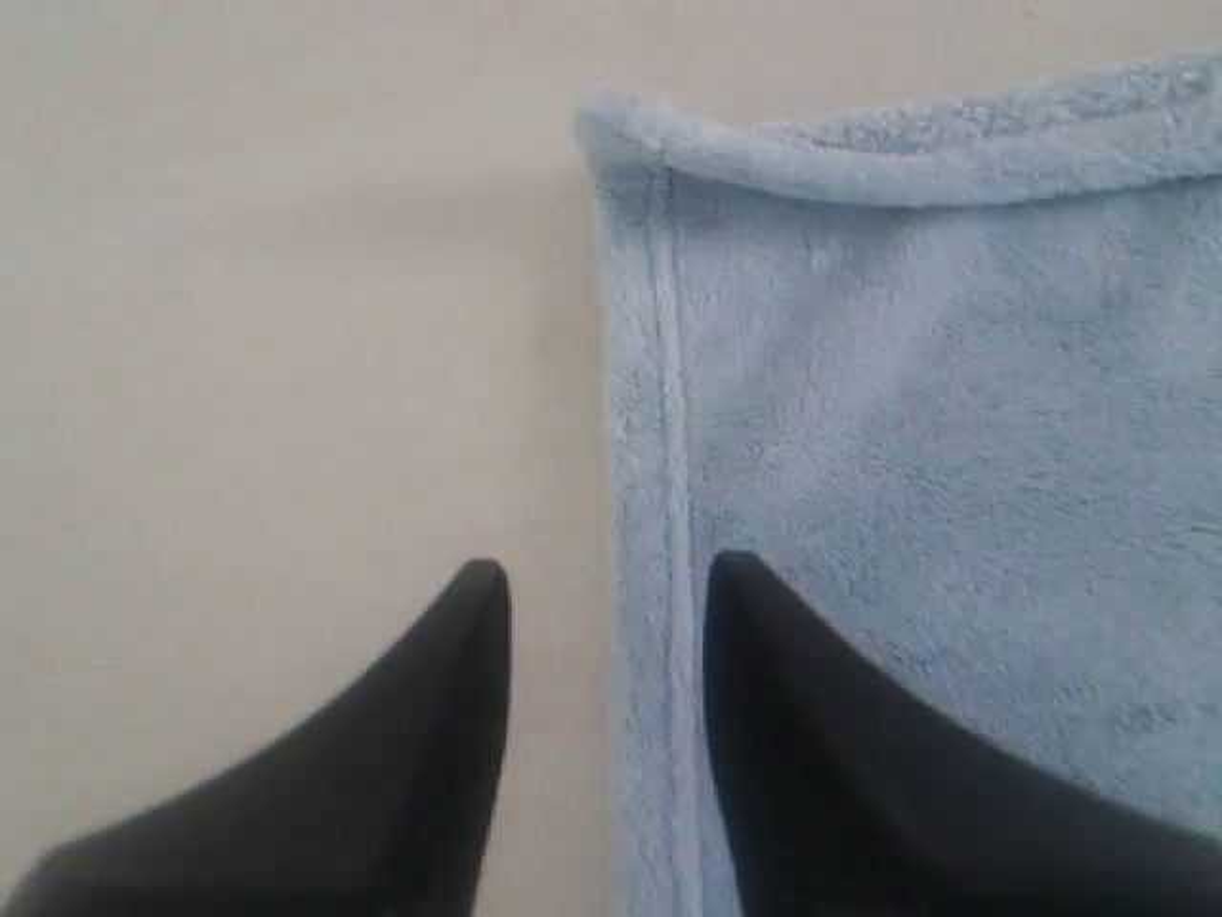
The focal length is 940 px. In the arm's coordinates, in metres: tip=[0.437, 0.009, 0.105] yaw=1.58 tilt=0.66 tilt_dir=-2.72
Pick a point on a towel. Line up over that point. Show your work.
Towel: at (917, 478)
Where the gripper would land: (764, 659)
Error right in the picture ≈ 0.040 m
Error up in the picture ≈ 0.046 m
Picture right, in the arm's axes = (cos(yaw), sin(yaw)) = (cos(1.58), sin(1.58)) = (-0.009, 1.000)
Picture up, in the arm's axes = (-sin(yaw), cos(yaw)) = (-1.000, -0.009)
Move = error right × picture right + error up × picture up = 0.040 × (-0.009, 1.000) + 0.046 × (-1.000, -0.009) = (-0.046, 0.040) m
Goal = tip + move = (0.437, 0.009) + (-0.046, 0.040) = (0.391, 0.049) m
Length of the move = √((-0.046)² + 0.040²) = 0.061 m
Already lined up (within 0.02 m)? 0.061 ≥ 0.02, so no
